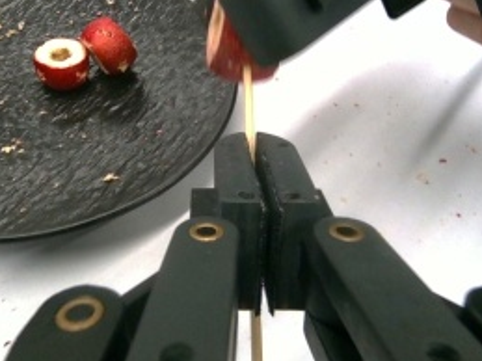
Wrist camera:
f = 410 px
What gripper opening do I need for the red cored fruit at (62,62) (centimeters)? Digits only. 2.8
